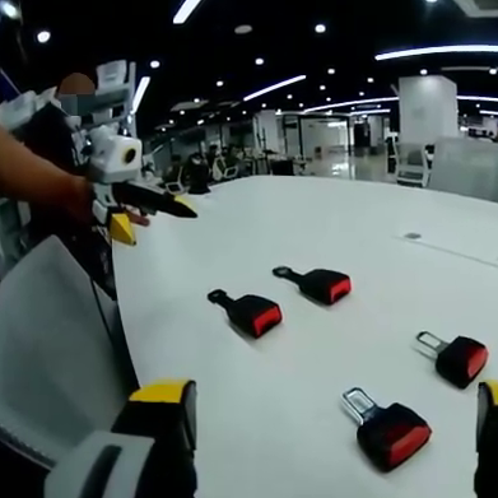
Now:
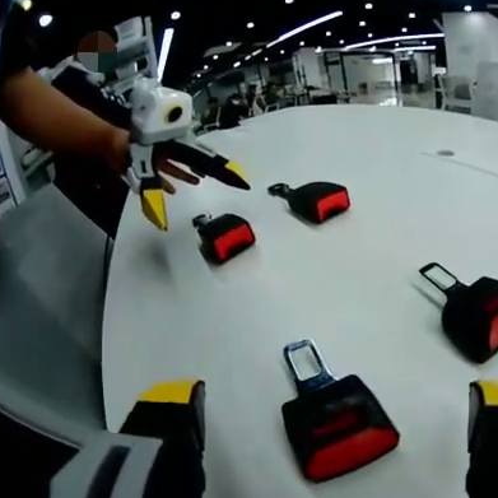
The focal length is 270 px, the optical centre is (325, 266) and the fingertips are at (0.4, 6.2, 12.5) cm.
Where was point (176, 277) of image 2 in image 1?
[214, 347]
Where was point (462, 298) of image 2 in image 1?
[447, 351]
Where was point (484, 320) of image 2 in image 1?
[463, 362]
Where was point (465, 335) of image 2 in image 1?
[452, 373]
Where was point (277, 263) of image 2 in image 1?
[306, 337]
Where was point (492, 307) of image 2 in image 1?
[467, 354]
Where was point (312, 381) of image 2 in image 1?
[370, 411]
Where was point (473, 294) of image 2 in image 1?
[453, 348]
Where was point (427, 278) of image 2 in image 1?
[421, 342]
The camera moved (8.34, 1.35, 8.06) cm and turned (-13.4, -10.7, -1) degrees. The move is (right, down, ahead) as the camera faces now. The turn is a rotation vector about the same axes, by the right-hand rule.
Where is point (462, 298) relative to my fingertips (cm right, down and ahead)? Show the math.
In image 1: (447, 351)
Lens distortion: too large to triangulate
Depth by eye ≈ 15.6 cm
Right of the camera ≈ 8.8 cm
Down from the camera ≈ 2.1 cm
From the fingertips = (right, down, depth) − fingertips = (8.8, 2.1, 15.6) − (0.4, 6.2, 12.5) = (8.4, -4.1, 3.1) cm
Would closing now pinch that exact spot? no
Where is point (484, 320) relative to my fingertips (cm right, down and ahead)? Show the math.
In image 1: (463, 362)
Lens distortion: too large to triangulate
Depth by eye ≈ 13.5 cm
Right of the camera ≈ 9.2 cm
Down from the camera ≈ 3.1 cm
From the fingertips = (right, down, depth) − fingertips = (9.2, 3.1, 13.5) − (0.4, 6.2, 12.5) = (8.8, -3.1, 1.0) cm
Would closing now pinch that exact spot? no
